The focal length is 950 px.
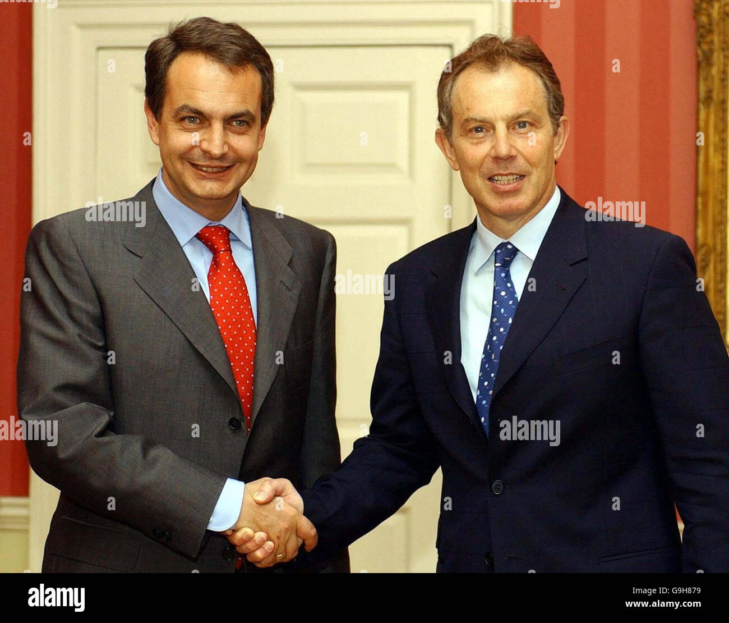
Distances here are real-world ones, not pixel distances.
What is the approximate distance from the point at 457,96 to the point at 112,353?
3.13 feet

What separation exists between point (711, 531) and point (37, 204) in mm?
2575

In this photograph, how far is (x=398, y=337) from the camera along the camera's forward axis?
226 centimetres

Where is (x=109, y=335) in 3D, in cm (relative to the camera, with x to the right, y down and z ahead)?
(-56, 5, 210)

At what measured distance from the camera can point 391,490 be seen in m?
2.36

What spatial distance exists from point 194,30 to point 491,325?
973 mm

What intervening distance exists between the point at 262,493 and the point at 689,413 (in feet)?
3.01

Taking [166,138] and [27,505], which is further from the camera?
[27,505]

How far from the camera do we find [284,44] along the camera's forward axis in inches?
134

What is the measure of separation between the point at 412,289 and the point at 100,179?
5.59 ft

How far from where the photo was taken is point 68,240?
2.13 m

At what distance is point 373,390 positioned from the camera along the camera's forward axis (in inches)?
92.4

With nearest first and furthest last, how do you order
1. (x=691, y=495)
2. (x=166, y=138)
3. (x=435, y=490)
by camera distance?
(x=691, y=495) → (x=166, y=138) → (x=435, y=490)

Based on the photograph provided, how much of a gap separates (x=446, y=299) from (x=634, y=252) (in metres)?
0.43

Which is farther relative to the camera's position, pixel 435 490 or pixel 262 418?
pixel 435 490

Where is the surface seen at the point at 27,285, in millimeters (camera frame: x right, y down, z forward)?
(-786, -61, 2209)

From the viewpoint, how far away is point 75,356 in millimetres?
2076

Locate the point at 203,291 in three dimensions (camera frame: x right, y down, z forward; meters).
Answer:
(-0.37, -0.05, 2.17)

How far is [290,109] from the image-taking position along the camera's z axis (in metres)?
3.46

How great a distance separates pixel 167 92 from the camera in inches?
87.0

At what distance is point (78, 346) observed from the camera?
2070 millimetres

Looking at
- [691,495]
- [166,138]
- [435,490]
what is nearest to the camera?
[691,495]

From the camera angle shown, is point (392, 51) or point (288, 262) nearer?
point (288, 262)
